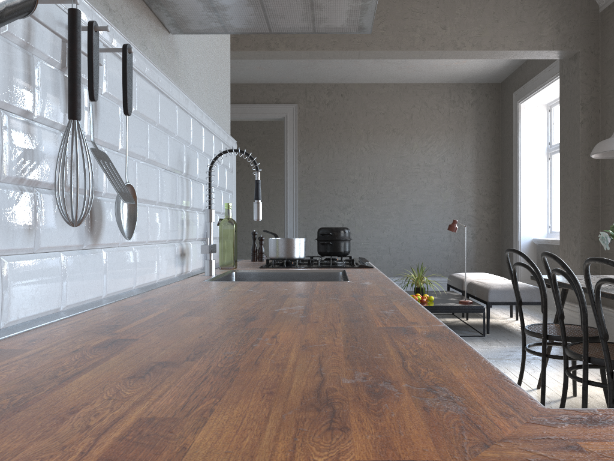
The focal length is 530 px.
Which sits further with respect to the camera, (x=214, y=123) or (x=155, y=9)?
(x=214, y=123)

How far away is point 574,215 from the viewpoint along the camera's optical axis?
5.31 metres

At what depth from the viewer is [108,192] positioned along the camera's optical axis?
1267 mm

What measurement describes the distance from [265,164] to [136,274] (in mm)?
9292

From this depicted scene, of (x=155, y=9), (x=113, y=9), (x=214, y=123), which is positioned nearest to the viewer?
(x=113, y=9)

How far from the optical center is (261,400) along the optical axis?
0.51 m

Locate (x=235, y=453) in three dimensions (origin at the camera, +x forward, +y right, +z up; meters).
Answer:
(0.39, -0.07, -0.16)

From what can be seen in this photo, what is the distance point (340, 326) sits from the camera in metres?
0.90

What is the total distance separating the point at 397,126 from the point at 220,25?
6.65 meters

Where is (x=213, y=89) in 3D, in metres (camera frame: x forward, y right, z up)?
(2.59, -0.57, 0.69)

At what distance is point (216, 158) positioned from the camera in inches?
75.8

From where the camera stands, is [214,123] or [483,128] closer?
[214,123]

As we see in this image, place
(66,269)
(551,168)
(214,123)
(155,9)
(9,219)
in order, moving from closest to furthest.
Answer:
(9,219)
(66,269)
(155,9)
(214,123)
(551,168)

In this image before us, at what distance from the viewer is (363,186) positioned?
27.0 ft

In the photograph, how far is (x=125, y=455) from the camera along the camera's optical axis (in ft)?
1.26

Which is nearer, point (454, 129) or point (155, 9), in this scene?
point (155, 9)

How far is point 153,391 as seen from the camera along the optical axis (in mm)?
538

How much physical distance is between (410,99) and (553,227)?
2.85 metres

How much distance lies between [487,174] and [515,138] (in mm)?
883

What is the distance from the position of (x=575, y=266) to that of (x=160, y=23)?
4.74 m

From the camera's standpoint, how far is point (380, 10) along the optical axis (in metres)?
5.19

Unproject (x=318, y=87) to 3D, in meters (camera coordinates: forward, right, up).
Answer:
(8.24, -0.17, 2.22)

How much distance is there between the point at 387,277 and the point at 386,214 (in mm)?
6444
